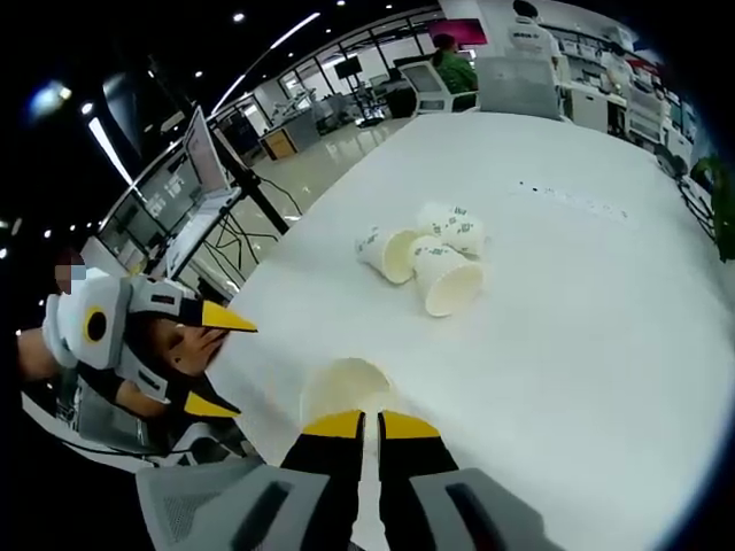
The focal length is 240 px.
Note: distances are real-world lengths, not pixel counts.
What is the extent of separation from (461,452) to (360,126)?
192.20 inches

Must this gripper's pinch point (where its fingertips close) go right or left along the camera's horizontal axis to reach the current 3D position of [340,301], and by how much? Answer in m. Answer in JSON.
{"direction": "left", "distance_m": 0.054}

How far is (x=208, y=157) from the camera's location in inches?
16.28

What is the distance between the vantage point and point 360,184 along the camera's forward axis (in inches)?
22.77

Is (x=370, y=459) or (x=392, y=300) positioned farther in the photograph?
(x=392, y=300)

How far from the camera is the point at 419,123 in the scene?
0.776 meters

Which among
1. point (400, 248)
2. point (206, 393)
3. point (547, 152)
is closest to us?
point (206, 393)

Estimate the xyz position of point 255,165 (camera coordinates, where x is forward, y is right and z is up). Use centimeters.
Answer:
(505.2, -290.2, 331.4)

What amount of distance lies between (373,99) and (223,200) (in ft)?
15.303

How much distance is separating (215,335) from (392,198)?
46.1 cm

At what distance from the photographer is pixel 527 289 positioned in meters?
0.257

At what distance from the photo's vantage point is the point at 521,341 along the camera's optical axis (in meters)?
0.227

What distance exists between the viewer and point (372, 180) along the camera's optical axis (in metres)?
0.564

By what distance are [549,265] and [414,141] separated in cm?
60.8

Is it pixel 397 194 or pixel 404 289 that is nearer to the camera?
pixel 404 289

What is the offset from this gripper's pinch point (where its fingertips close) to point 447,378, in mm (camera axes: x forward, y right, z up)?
(112, 73, -35)

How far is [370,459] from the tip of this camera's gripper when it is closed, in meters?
0.150

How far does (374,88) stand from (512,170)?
4586mm

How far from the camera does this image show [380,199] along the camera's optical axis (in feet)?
1.622

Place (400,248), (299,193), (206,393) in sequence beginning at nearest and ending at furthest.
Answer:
(206,393), (400,248), (299,193)

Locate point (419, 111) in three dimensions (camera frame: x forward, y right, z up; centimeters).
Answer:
(161.5, 44.1, 158.9)

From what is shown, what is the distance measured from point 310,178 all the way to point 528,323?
3.174 meters

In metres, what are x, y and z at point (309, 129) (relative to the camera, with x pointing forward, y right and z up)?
(3.847, -1.172, 3.283)

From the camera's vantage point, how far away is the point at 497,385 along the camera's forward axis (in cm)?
21.3

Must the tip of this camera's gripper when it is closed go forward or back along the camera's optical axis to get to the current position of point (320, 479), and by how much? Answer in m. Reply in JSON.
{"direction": "back", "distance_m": 0.078}

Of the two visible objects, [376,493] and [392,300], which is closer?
[376,493]

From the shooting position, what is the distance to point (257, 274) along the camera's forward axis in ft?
1.663
